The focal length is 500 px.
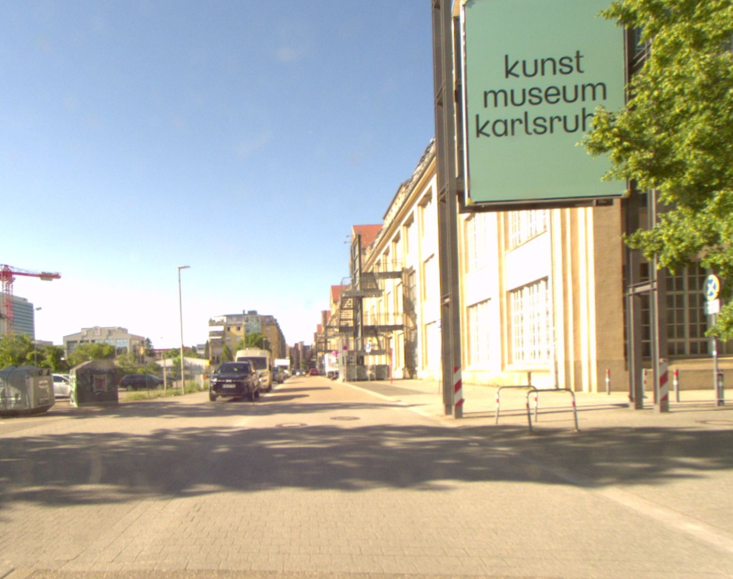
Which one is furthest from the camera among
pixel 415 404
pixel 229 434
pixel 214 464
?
pixel 415 404

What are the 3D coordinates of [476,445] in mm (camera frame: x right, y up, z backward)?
(2090, -3146, -10392)

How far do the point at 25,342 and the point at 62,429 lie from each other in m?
68.4

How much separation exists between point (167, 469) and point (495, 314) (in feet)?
72.8

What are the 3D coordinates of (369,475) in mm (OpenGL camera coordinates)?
(19, -2740, -7301)

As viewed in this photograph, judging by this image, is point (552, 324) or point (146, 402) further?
point (552, 324)

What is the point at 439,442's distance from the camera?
10.6 metres

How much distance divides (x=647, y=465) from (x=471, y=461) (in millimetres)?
2424

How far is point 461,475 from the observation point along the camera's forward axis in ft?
24.8

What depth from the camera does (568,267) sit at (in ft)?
68.9

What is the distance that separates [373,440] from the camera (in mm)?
10436

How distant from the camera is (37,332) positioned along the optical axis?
55537mm

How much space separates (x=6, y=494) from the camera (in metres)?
5.33

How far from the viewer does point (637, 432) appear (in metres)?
11.4

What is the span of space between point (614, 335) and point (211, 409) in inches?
569

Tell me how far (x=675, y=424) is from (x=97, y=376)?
17773 mm

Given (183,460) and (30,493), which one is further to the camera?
(183,460)

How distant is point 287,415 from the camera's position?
1525 centimetres

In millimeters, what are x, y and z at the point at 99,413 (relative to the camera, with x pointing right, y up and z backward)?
(-8970, -4053, -15100)

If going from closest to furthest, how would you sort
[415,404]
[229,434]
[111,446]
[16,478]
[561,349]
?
[16,478], [111,446], [229,434], [415,404], [561,349]

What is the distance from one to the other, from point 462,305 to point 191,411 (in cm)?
2036

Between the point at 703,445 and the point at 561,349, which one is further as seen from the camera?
the point at 561,349

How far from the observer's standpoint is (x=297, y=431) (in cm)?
1176
